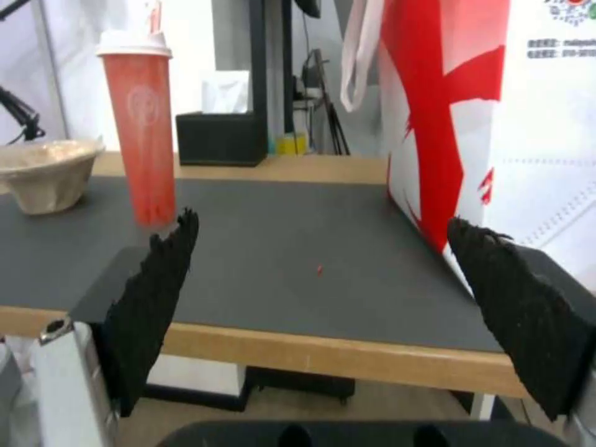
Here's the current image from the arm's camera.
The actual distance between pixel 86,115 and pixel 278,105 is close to 81 cm.
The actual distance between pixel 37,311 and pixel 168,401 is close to 108 cm.
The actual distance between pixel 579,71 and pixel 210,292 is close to 33 cm.
